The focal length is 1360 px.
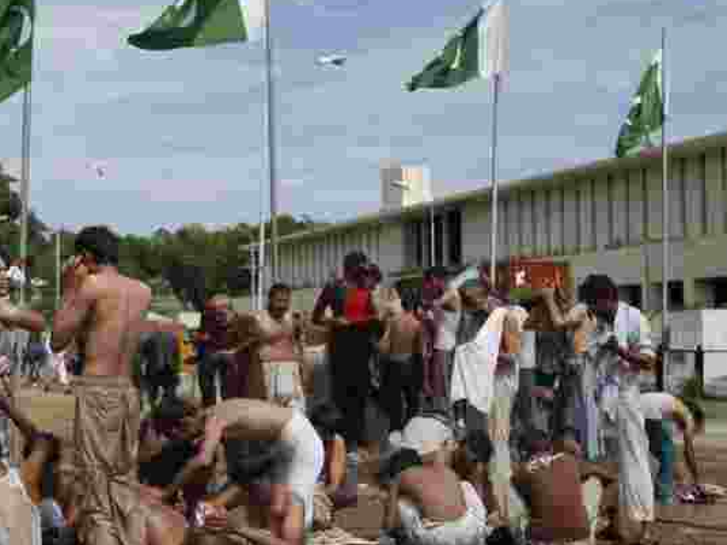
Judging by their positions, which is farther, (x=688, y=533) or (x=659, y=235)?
(x=659, y=235)

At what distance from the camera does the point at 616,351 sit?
8994 mm

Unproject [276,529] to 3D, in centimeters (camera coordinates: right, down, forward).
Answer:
(-42, 124, 649)

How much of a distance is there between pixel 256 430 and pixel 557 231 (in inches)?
1887

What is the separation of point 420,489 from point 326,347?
495 centimetres

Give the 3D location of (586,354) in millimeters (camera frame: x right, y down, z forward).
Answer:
(1465, 541, 9104)

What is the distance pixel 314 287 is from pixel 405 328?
64357 millimetres

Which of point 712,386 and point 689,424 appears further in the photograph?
point 712,386

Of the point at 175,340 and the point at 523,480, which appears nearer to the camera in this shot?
the point at 523,480

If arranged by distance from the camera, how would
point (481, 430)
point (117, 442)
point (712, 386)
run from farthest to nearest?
point (712, 386), point (481, 430), point (117, 442)

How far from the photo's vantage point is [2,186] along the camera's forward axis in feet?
231

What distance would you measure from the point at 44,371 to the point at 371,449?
10.2ft

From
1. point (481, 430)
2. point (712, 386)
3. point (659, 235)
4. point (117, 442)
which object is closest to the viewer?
point (117, 442)

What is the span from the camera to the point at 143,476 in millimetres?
7533

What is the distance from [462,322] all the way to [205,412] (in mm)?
3206

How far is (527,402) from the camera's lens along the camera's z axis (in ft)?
31.0

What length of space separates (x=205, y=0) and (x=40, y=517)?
8.12 metres

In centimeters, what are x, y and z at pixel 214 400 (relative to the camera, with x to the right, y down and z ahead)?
(-128, 109, 1154)

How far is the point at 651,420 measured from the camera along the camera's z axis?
1042 cm

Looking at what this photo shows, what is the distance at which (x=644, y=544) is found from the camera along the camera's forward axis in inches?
328

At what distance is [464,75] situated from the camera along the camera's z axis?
59.1 feet

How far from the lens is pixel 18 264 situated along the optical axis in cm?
1053

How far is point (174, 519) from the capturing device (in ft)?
22.3
